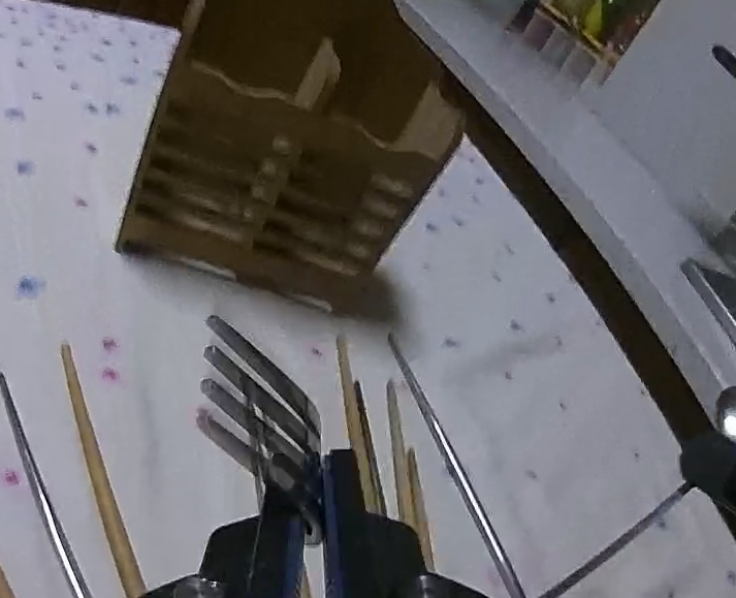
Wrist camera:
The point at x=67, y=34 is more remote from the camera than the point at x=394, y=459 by 14 cm.
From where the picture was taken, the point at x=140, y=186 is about 30 cm away.
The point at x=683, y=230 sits 77 cm from the camera.
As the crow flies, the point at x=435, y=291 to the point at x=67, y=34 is 37 cm.
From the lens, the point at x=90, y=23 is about 50 cm away.
